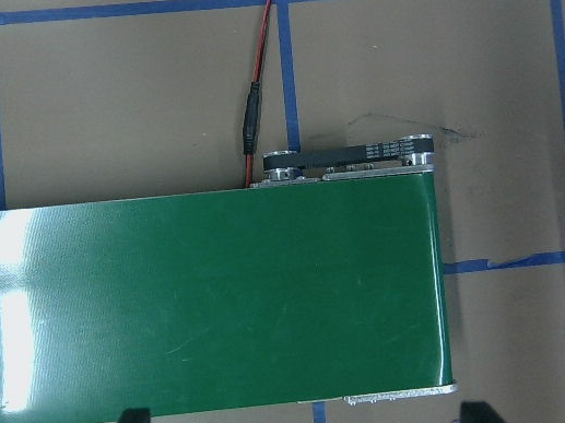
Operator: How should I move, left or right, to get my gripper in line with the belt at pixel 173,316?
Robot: left
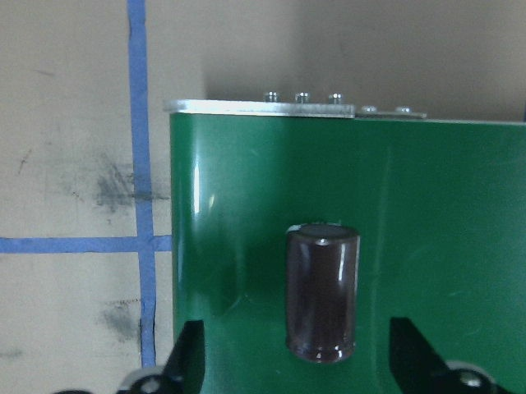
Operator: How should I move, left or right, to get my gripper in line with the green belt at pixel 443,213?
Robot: right
